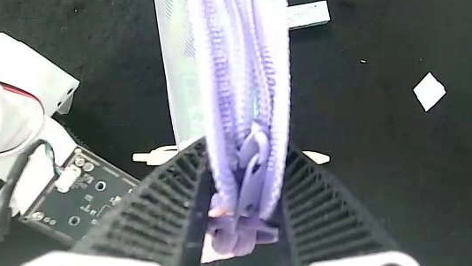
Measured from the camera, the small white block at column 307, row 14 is 30.2 cm away.
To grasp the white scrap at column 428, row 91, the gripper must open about 2.2 cm.
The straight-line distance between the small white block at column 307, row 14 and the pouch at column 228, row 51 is 20.1 cm.
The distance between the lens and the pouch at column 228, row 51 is 11.0 cm.
